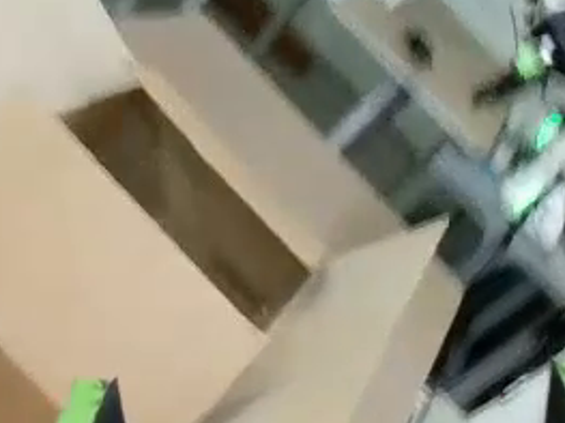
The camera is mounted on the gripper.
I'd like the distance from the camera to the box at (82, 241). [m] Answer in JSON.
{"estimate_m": 0.478}
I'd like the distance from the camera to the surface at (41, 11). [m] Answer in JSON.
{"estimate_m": 0.650}
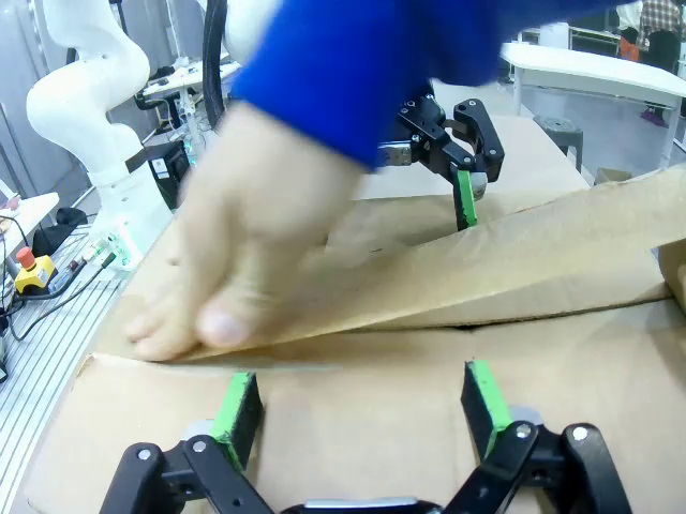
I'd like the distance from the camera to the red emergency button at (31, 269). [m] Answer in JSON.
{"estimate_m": 0.610}
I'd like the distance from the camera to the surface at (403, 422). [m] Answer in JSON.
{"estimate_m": 0.133}
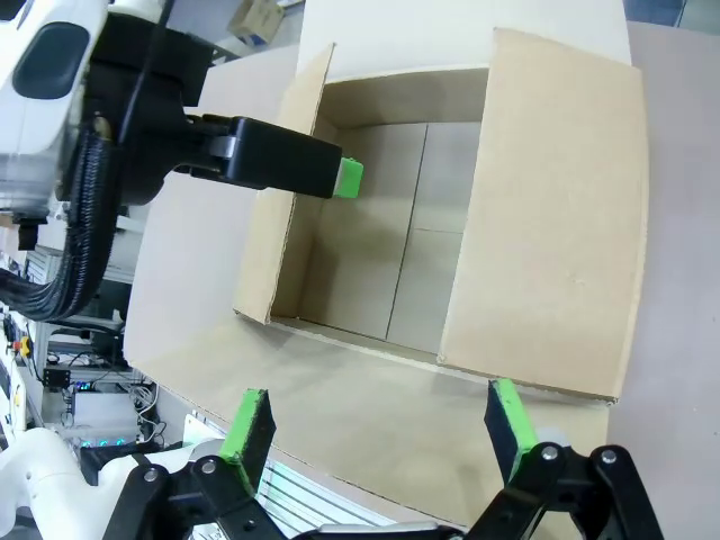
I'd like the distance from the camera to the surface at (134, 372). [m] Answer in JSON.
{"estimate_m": 1.999}
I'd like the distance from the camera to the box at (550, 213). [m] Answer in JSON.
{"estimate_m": 0.229}
